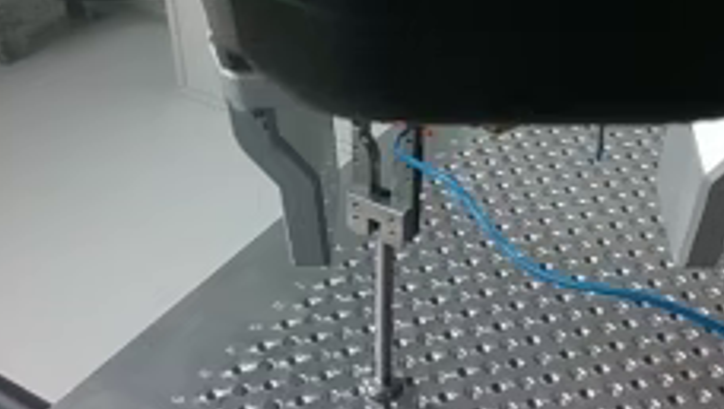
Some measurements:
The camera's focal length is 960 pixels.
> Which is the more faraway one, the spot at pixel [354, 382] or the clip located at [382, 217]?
the spot at pixel [354, 382]
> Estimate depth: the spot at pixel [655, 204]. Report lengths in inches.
24.4 in
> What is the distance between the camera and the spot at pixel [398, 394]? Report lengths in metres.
0.494 m
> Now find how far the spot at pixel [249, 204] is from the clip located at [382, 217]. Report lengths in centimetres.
137.0 cm
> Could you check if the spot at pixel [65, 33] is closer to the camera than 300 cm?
yep
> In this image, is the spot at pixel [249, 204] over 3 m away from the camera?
nope
